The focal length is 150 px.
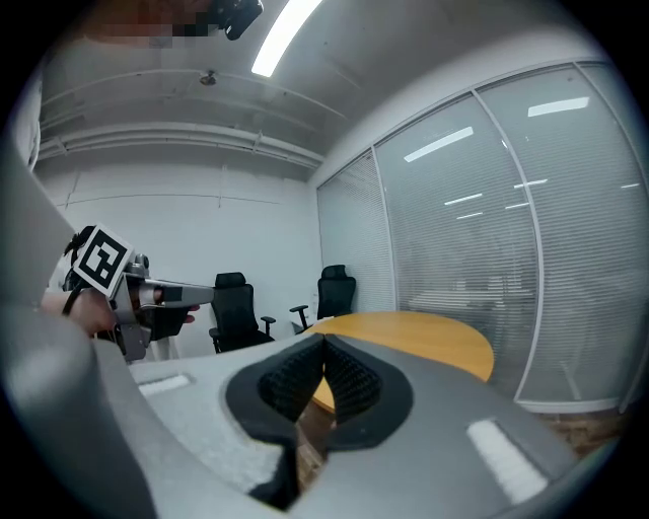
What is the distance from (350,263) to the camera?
1.778m

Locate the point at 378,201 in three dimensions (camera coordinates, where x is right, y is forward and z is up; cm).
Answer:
(52.1, 143.1, 56.1)

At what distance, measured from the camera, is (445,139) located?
841mm

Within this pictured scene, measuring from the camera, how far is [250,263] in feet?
6.306

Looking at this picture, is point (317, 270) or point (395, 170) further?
point (317, 270)

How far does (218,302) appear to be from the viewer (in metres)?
1.446

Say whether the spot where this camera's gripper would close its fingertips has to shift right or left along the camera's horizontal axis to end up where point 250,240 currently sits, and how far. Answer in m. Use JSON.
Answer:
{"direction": "left", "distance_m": 1.016}

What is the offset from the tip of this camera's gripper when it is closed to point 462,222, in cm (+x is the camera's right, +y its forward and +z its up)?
(96.0, 74.1, 29.8)

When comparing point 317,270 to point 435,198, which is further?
point 317,270

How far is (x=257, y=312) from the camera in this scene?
74.02 inches

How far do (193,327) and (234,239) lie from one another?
4.025 feet

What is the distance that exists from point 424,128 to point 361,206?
98.2 cm

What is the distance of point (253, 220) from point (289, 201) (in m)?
0.666

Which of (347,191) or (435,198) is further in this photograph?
(347,191)

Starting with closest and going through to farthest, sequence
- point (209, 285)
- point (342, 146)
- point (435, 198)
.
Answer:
point (435, 198)
point (209, 285)
point (342, 146)

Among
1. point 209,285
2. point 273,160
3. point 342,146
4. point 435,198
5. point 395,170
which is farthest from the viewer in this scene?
point 273,160

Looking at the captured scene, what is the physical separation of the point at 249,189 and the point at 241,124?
3.829ft

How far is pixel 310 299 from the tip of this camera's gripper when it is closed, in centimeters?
231.5

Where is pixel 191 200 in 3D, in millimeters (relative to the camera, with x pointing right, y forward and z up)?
(-1772, 1553, 753)

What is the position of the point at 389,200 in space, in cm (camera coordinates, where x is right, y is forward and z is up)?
(59.4, 132.5, 53.7)

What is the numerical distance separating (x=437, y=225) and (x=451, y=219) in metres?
0.116

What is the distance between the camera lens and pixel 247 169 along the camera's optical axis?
2.010m

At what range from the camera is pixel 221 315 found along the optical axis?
1.419 metres

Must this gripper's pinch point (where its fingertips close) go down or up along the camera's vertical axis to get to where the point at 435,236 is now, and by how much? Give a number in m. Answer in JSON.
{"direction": "up", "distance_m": 0.212}

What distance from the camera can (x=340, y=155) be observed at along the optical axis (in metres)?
1.845

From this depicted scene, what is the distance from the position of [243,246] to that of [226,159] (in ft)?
4.575

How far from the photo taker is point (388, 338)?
0.728 meters
